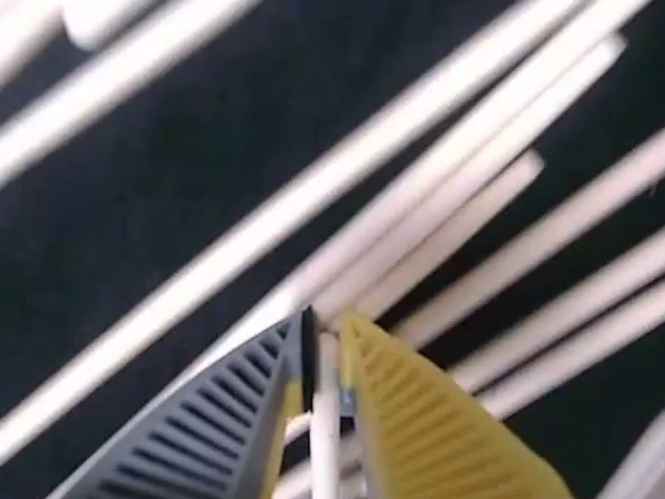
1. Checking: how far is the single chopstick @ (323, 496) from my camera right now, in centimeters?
14.2 cm
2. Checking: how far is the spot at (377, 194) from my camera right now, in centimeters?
11.2 cm
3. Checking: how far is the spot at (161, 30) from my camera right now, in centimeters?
10.0 cm
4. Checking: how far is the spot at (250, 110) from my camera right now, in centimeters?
10.6 cm
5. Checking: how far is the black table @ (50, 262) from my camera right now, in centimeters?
12.1 cm
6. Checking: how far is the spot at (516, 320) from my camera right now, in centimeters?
12.4 cm
